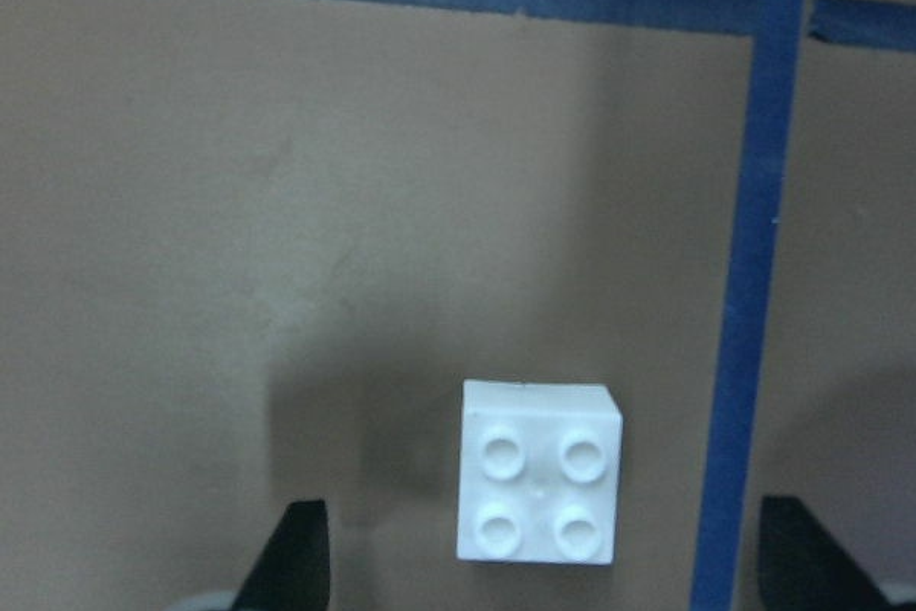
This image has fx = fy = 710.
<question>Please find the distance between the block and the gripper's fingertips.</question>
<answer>2.4 centimetres</answer>
